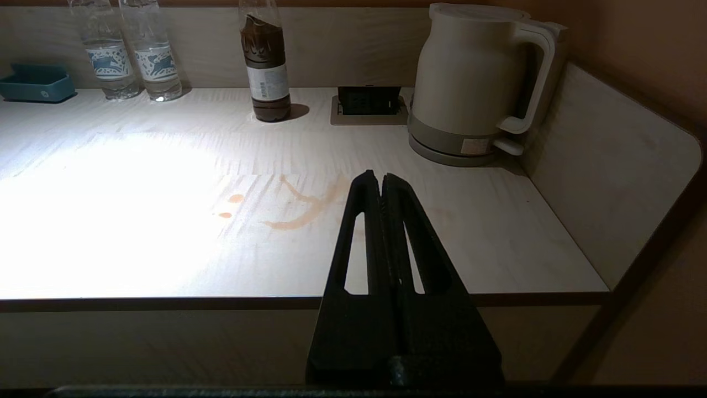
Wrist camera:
Question: Suppose the white tag at x=268, y=84 got nudged directly toward the kettle. Would it move to the right or left in the image?
Answer: Right

Question: For someone facing the lens head-on, which arm, right or left, would have to reach across their body to touch the kettle?
Answer: Right

Question: Is the tissue box at x=40, y=83's pixel x-coordinate less than half the image width?
Answer: Yes

